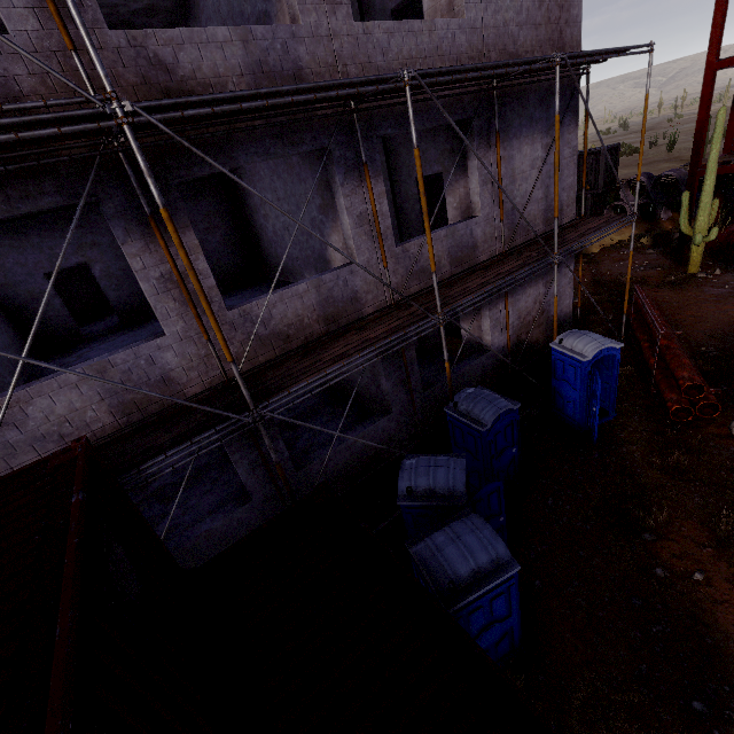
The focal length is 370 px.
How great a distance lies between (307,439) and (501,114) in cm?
1017

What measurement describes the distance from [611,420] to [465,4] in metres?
10.3

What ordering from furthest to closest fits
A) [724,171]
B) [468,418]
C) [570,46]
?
1. [724,171]
2. [570,46]
3. [468,418]

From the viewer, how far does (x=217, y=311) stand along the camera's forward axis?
657cm

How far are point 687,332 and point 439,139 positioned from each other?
10.6 m

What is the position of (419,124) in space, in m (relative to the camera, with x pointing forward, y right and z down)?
(7.87, 1.12, -5.20)

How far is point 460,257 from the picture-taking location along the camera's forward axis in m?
9.61

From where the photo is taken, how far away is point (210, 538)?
7695mm

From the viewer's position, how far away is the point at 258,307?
6.98 m

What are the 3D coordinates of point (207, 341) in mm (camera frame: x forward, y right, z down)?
(6371, -2777, -448)

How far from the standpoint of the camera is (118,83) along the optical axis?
5055mm

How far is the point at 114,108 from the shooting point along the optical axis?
3.80 metres

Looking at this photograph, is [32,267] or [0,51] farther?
[32,267]

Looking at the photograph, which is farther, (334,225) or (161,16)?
(161,16)

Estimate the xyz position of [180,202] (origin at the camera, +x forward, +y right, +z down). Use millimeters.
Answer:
(5824, -2958, -2612)

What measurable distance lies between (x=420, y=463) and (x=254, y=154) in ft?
19.9

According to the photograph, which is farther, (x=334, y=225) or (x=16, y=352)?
(x=16, y=352)

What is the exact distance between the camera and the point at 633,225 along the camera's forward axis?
10.9m

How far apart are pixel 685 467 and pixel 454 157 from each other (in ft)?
30.5

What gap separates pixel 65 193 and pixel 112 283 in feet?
27.0

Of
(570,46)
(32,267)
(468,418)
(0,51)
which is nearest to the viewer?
(0,51)

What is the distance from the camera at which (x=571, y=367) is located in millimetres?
9172

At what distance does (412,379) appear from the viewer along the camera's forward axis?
9805mm
